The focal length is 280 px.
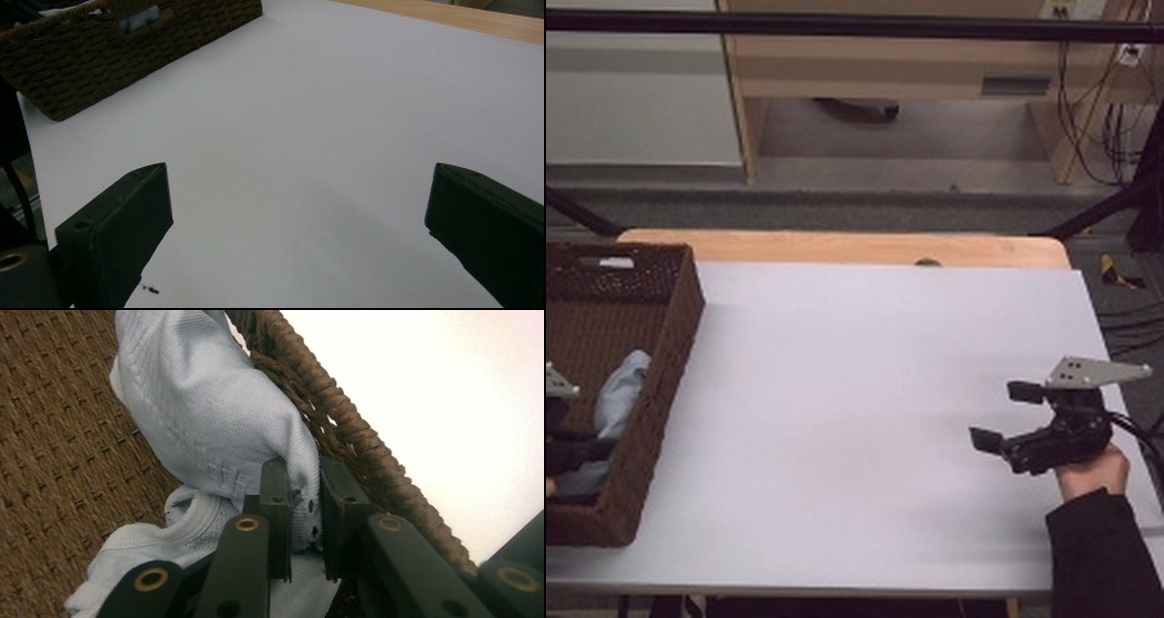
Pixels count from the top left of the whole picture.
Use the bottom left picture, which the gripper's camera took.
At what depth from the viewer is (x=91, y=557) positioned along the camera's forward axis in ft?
0.595

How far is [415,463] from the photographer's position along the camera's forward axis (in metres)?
0.216

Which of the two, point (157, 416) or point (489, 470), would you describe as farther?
point (489, 470)

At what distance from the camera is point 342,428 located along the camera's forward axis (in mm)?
99

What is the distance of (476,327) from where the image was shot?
0.836 feet

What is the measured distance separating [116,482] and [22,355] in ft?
0.426

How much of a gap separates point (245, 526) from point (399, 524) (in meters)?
0.040

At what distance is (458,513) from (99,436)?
27.3 cm

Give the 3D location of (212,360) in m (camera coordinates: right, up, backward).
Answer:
(-0.022, 0.038, -0.102)

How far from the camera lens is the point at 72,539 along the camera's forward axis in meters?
0.184

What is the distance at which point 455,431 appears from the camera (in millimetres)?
226

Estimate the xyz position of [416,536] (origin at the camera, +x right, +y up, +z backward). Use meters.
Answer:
(0.034, -0.017, -0.066)

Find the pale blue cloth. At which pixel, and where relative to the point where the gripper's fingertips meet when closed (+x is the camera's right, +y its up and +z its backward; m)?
[212, 414], offset (-0.031, 0.025, 0.015)

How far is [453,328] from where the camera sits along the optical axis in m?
0.253

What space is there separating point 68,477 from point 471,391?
325mm

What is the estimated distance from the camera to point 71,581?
0.177 m

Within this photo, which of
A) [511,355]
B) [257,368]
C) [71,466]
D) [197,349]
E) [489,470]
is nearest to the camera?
[197,349]

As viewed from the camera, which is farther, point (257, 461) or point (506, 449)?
point (506, 449)
